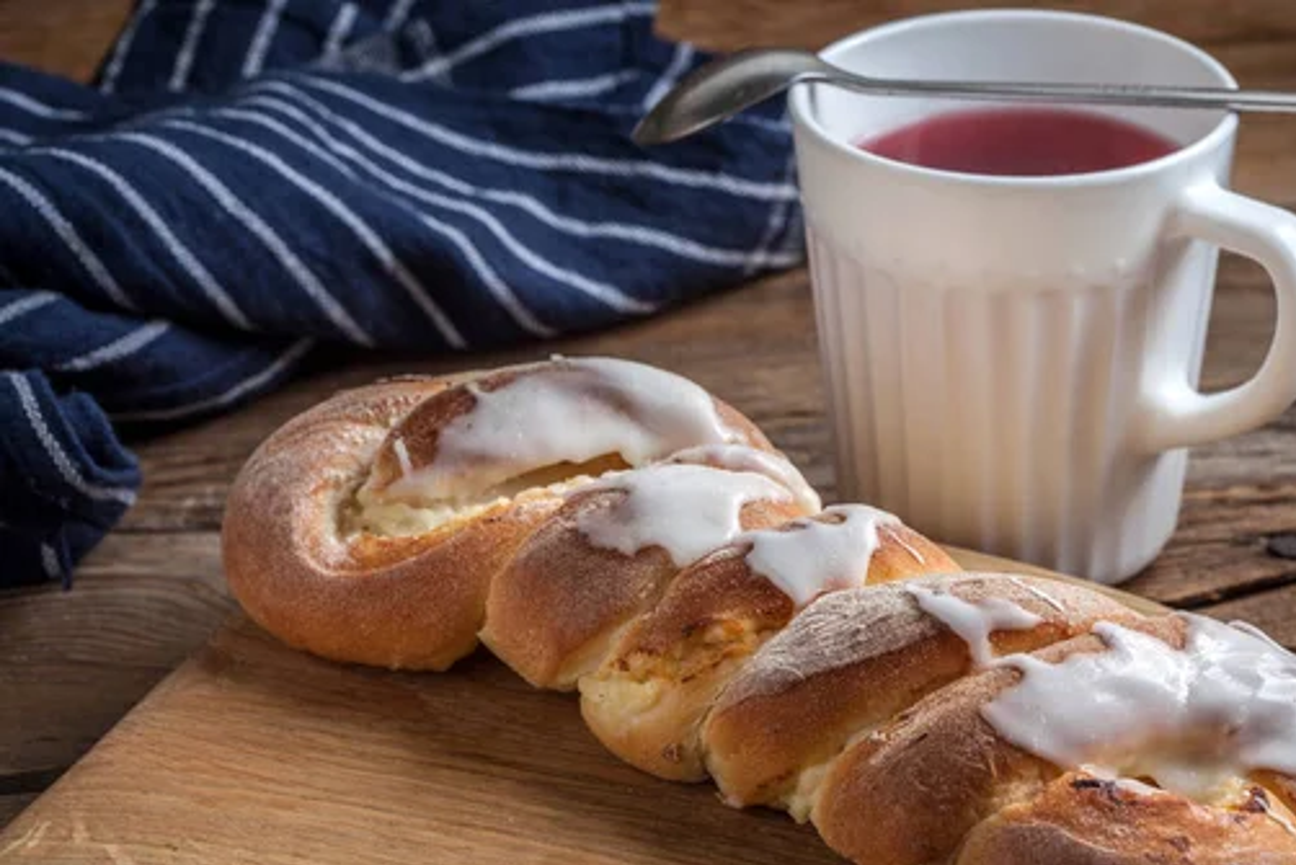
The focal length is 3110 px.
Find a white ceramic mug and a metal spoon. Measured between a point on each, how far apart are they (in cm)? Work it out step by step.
White ceramic mug: pixel (1039, 300), depth: about 55.1 cm
Metal spoon: pixel (799, 65), depth: about 57.7 cm
Difference across the image: about 6.2 cm
Depth difference = 57.7 - 55.1 = 2.6 cm
Straight-line distance = sqrt(difference across the image^2 + depth difference^2) = sqrt(6.2^2 + 2.6^2) = 6.7 cm
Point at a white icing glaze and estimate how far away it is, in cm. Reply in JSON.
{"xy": [1181, 708], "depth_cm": 47.6}
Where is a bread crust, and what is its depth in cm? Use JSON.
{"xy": [791, 675], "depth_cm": 48.9}
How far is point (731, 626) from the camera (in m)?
0.504
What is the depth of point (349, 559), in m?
0.541
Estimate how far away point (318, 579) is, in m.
0.537
